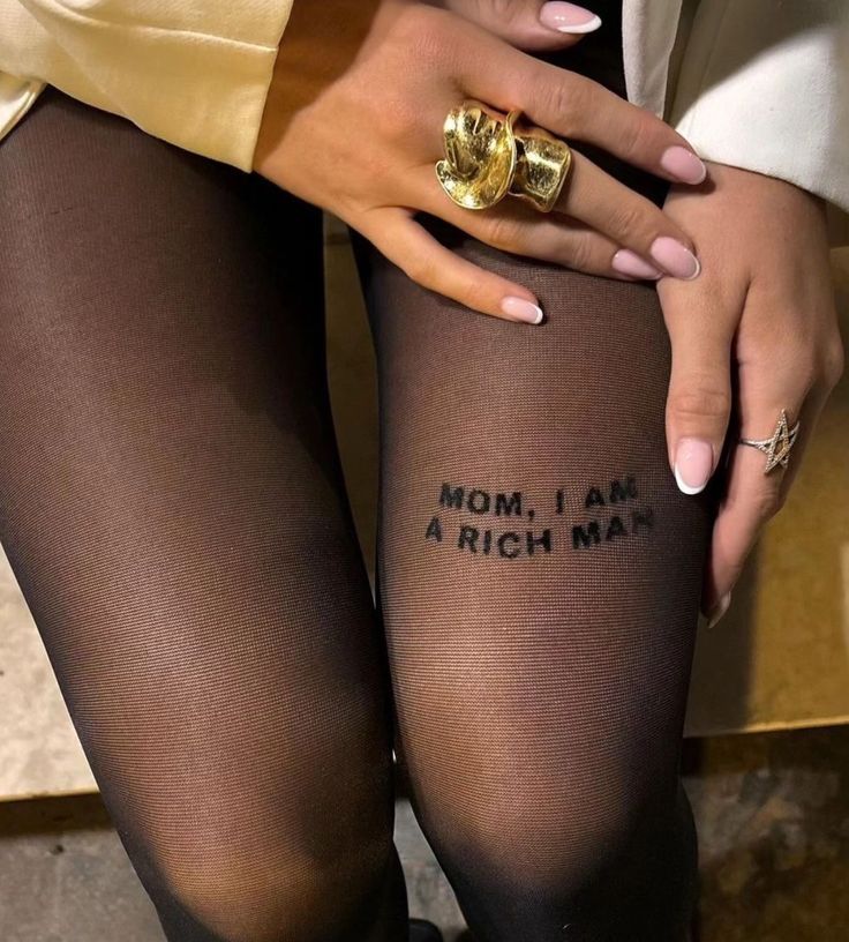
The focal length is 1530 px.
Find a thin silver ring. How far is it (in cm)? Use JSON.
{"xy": [776, 443], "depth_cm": 48.8}
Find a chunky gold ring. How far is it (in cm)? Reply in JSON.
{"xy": [500, 159], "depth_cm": 45.5}
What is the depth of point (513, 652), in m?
0.48
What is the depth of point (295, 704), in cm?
48.3
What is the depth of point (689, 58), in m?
0.48
